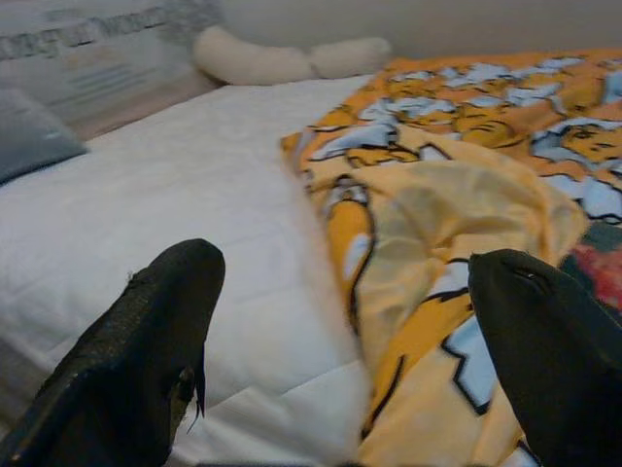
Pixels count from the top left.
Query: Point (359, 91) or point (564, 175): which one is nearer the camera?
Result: point (564, 175)
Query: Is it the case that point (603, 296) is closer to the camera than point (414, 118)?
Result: yes
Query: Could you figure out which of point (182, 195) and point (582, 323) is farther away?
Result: point (182, 195)
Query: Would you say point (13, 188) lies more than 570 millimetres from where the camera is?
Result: yes
